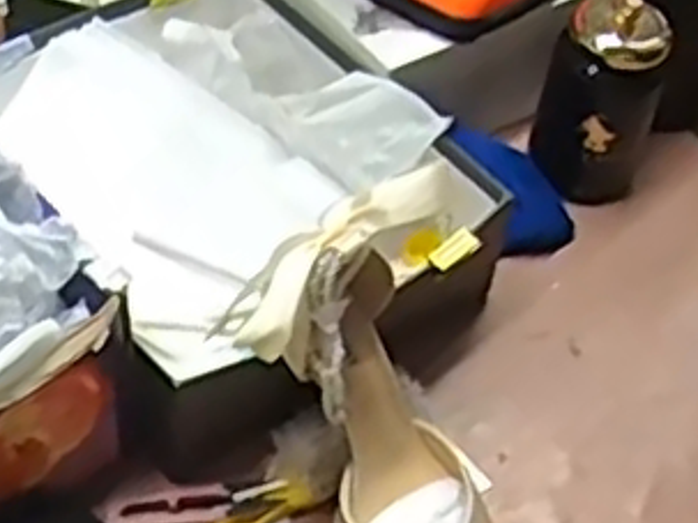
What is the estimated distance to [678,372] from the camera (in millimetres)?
895

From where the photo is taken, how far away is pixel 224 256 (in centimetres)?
86.5

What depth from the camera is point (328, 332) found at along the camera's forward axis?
70.0cm

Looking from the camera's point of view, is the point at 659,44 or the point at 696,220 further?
the point at 696,220

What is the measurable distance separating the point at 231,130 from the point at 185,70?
0.06m

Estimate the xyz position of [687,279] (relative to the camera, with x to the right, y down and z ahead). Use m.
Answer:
(0.239, 0.012, 0.972)

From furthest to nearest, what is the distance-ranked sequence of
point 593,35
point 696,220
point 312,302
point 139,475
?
point 696,220, point 593,35, point 139,475, point 312,302

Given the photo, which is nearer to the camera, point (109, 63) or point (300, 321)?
point (300, 321)

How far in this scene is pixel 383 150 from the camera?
869 millimetres

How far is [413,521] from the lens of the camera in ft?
2.50

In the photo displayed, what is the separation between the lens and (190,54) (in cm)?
91.9

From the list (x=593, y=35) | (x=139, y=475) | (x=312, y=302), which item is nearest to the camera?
(x=312, y=302)

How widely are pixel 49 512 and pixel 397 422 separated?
7.84 inches

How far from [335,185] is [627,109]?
20.7 cm

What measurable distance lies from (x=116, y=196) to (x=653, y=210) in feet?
1.25

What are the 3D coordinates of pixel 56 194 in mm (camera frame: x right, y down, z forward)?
(-198, -45, 902)

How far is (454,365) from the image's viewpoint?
2.834ft

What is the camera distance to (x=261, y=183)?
889 millimetres

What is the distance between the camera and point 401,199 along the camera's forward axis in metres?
0.70

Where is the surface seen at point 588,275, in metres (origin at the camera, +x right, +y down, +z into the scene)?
(0.163, 0.009, 0.935)

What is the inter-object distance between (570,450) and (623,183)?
216 millimetres

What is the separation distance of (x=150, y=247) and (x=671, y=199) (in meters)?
0.38
